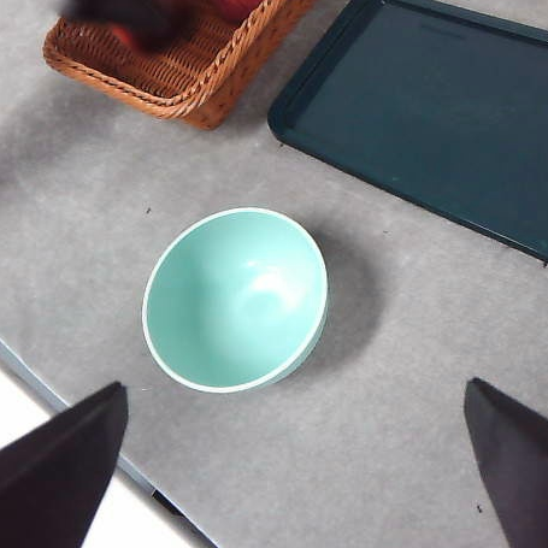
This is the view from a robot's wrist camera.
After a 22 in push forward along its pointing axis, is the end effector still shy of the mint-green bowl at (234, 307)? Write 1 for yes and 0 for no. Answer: 0
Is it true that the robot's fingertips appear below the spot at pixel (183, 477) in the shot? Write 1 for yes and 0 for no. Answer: 0
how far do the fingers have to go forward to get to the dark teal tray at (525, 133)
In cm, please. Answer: about 27.8 cm
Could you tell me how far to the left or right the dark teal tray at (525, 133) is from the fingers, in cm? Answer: right 15.7 cm
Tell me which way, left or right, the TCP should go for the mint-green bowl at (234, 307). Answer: left
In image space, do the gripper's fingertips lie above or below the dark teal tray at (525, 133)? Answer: below
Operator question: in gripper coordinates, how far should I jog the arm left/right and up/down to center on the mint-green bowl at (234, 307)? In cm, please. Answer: left 4.5 cm / down 9.5 cm
